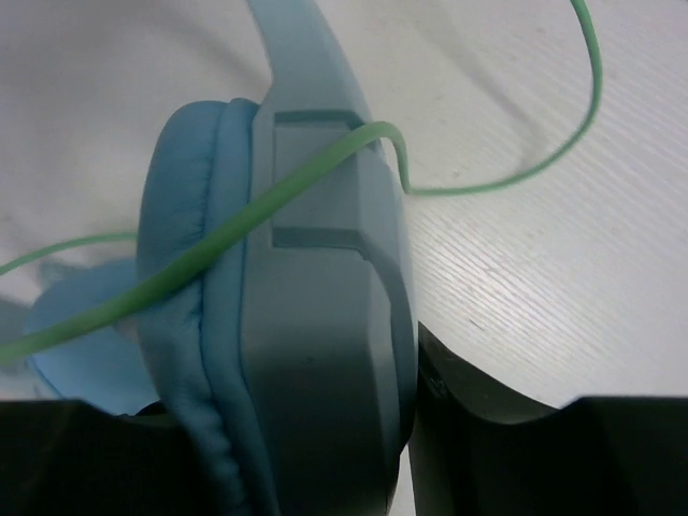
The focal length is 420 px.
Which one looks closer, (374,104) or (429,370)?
(429,370)

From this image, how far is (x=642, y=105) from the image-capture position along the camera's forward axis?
0.700 feet

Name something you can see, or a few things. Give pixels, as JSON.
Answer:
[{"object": "thin green cable", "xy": [516, 177]}]

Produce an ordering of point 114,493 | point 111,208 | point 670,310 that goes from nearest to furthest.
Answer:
point 114,493
point 670,310
point 111,208

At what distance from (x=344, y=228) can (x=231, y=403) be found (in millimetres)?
36

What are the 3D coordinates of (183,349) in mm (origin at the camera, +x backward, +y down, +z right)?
(-71, 15, -28)

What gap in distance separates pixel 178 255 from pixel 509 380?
201 mm

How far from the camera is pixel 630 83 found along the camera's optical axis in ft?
0.699

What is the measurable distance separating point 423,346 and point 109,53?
242 mm

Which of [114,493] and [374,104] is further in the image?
[374,104]

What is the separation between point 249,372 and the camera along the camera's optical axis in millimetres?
70

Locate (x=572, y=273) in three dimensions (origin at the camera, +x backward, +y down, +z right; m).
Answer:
(-0.220, 0.007, 0.117)

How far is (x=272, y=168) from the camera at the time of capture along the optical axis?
7.6 centimetres

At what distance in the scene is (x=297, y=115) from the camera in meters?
0.078

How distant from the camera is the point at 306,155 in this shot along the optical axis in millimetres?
76

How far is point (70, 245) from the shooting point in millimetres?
242

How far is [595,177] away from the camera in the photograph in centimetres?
21.7

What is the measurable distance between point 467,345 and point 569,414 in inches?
7.78
